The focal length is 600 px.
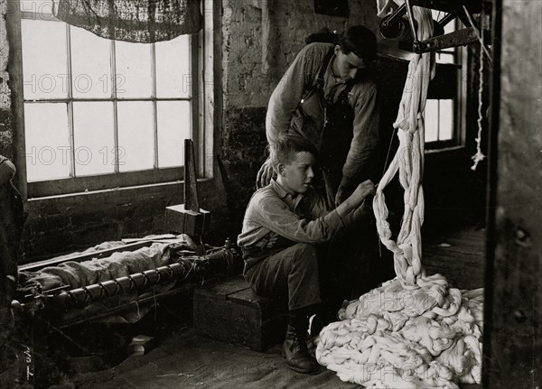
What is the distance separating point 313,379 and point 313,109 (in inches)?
76.0

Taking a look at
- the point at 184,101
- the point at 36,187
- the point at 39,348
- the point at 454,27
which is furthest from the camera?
the point at 454,27

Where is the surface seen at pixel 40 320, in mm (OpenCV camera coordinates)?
(-1178, 645, 3082)

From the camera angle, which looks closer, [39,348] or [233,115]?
[39,348]

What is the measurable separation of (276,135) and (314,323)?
1.30 meters

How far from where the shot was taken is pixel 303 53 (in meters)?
4.21

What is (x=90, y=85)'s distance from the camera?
13.4ft

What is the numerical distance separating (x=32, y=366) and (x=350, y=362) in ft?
5.41

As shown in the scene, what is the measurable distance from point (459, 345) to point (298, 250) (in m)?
0.99

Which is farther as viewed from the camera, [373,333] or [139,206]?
[139,206]

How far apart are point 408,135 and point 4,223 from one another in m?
2.01

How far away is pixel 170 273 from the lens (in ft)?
12.1

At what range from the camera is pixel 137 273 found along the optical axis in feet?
11.7

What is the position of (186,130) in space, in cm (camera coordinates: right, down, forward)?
(-67, -51, 479)

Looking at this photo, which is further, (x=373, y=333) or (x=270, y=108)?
(x=270, y=108)

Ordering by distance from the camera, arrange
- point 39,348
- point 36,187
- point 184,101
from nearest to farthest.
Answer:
1. point 39,348
2. point 36,187
3. point 184,101

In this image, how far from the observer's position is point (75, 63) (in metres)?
3.97

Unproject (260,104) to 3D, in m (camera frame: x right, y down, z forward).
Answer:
(-0.09, -0.77, 5.14)

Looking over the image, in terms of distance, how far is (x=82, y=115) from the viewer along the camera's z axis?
13.3 ft

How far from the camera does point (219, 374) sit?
337cm

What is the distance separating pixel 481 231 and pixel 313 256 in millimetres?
4455

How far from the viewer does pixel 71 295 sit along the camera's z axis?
3.20 metres

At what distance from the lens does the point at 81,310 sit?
3.36 metres
